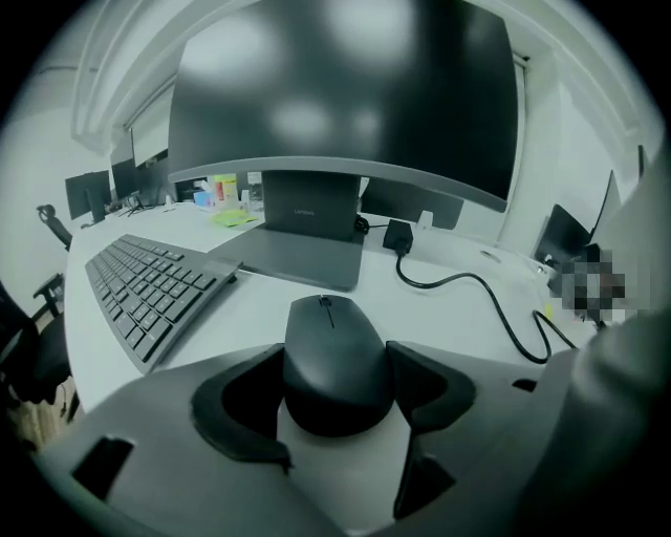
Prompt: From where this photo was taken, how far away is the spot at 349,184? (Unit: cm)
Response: Looks like 22.1 cm.

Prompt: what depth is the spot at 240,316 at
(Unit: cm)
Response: 12.5 cm or so.

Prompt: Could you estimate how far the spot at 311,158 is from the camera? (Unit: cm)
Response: That's 15.2 cm.

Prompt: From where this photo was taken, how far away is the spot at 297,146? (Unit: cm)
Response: Somewhere near 14.8 cm.

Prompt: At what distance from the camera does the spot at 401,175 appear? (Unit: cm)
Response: About 14.3 cm.

